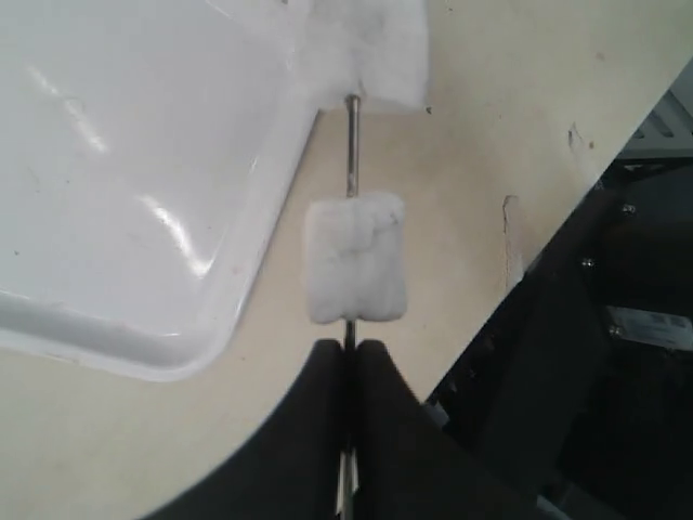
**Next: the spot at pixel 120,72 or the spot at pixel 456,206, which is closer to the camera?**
The spot at pixel 120,72

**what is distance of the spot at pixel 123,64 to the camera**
238 millimeters

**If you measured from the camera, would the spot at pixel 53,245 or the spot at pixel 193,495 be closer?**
The spot at pixel 193,495

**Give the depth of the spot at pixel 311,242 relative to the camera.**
108 millimeters

